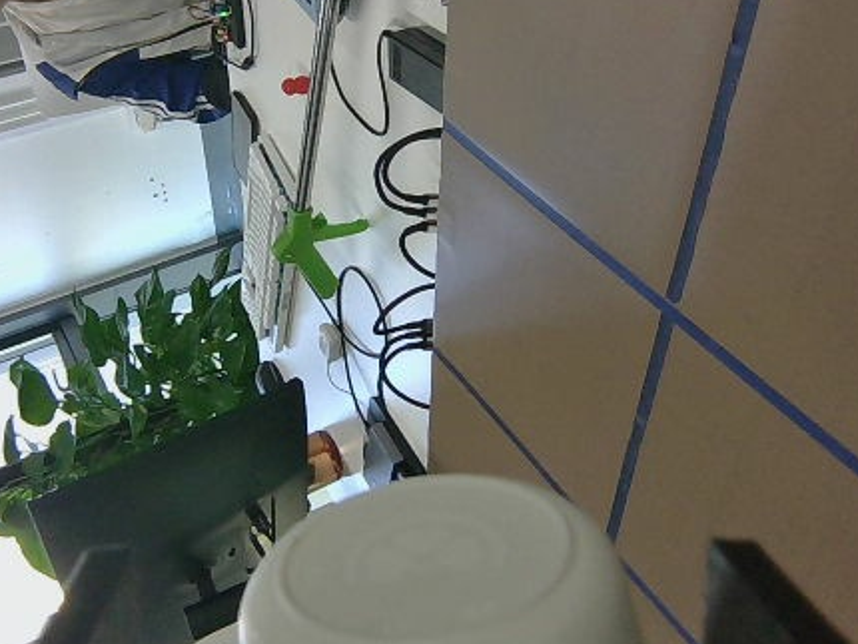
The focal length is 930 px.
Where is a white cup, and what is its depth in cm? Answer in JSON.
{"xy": [433, 589], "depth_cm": 13.0}
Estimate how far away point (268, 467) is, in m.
1.10
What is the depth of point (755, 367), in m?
0.49
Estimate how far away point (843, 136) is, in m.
0.40
